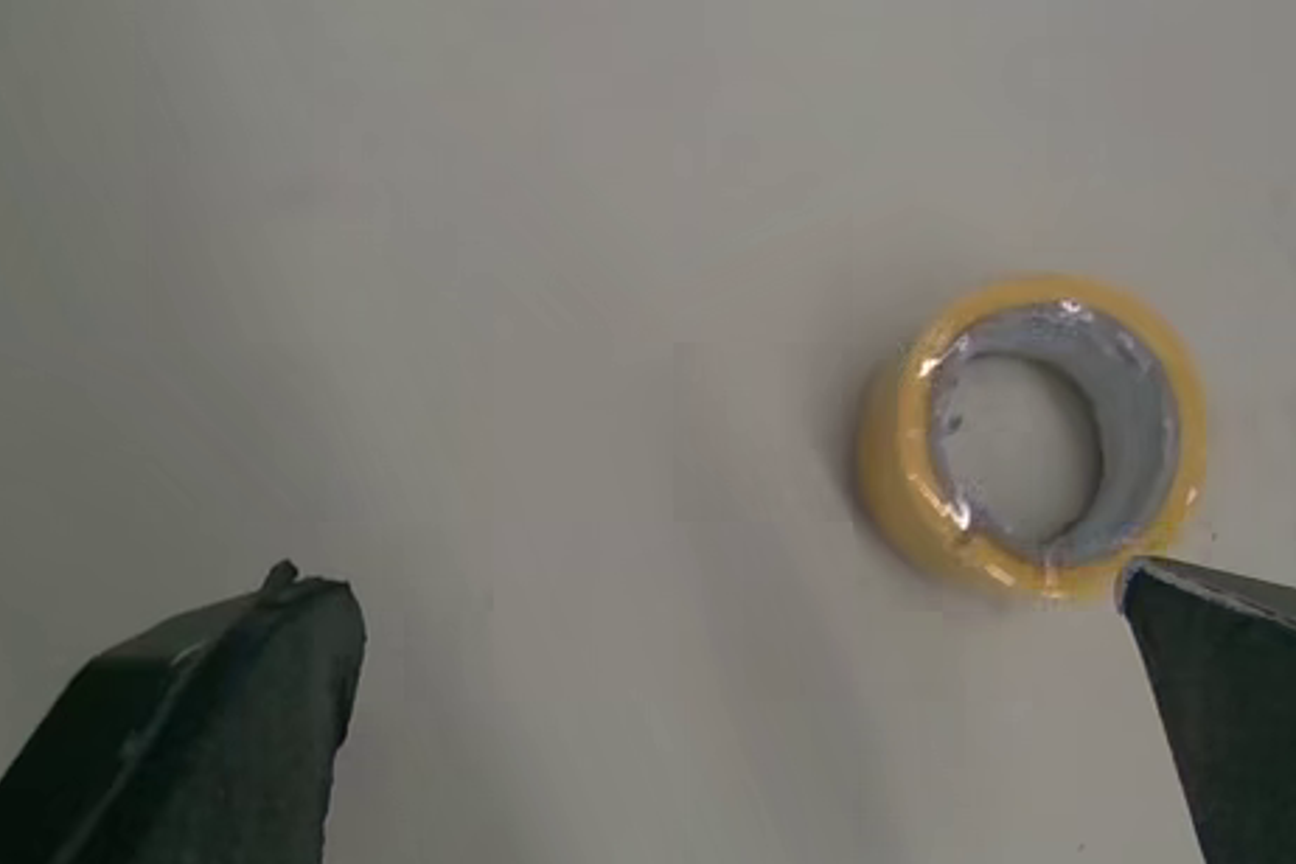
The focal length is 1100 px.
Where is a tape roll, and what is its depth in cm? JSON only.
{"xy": [1075, 324], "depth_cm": 14.6}
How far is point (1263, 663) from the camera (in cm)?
7.7
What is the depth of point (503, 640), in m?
0.14
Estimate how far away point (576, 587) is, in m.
0.15
